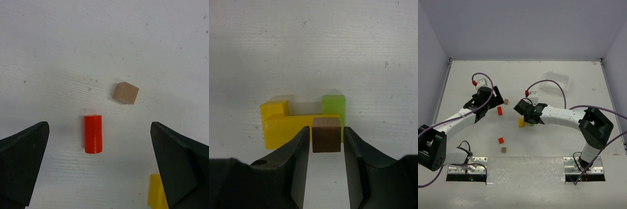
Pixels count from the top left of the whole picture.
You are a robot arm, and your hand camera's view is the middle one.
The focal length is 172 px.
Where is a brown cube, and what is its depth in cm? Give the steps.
Location: (326, 138)
Opposite edges: (326, 117), (326, 152)
Size in the image = 152 − 117 = 35 px
True size ≈ 3.1 cm
Distance from the camera = focal length × true size ÷ size in the image = 172 × 3.1 ÷ 35 = 15.2 cm
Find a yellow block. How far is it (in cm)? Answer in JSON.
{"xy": [284, 124], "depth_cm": 17.1}
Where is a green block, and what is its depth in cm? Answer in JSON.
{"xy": [333, 104], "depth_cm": 17.6}
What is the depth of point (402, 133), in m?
0.208
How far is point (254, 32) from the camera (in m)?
0.175
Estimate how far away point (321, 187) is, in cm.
22.3
